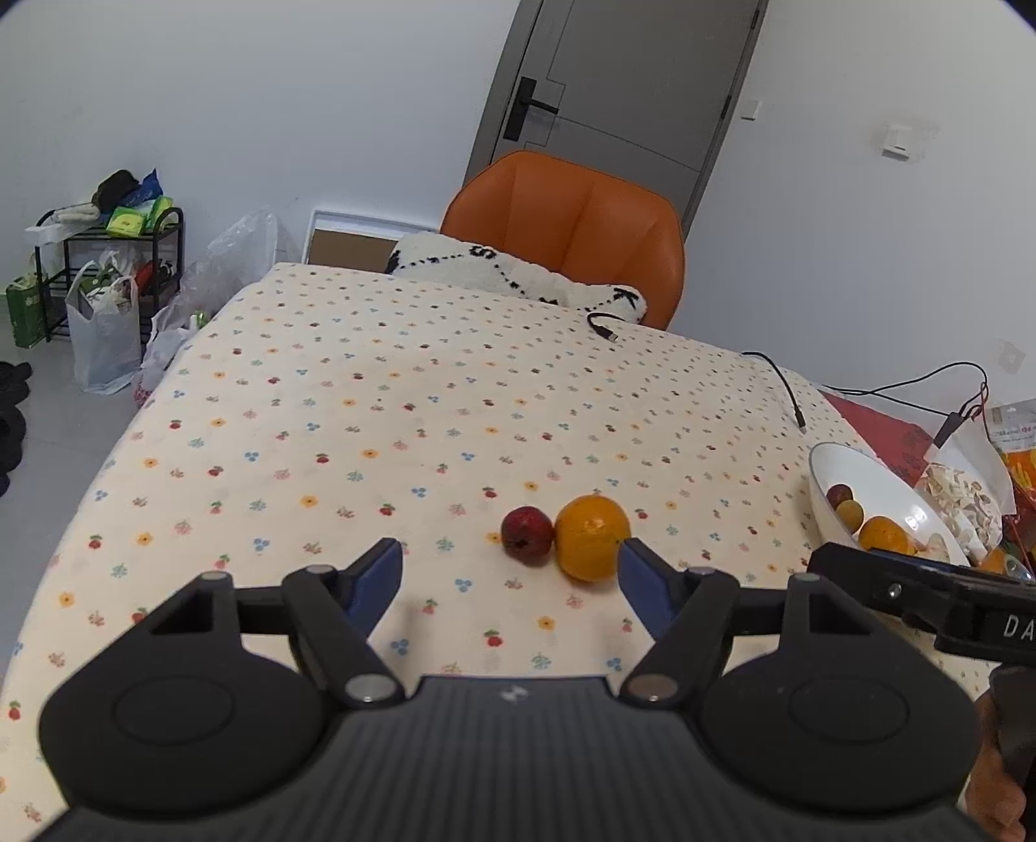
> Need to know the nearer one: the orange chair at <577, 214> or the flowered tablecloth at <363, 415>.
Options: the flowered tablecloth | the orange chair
the flowered tablecloth
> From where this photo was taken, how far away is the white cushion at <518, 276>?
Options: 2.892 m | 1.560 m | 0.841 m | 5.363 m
0.841 m
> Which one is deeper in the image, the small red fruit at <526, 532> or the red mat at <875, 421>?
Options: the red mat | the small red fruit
the red mat
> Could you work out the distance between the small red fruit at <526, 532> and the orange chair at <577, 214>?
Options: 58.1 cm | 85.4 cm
85.4 cm
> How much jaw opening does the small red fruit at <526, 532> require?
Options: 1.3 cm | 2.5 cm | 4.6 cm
2.5 cm
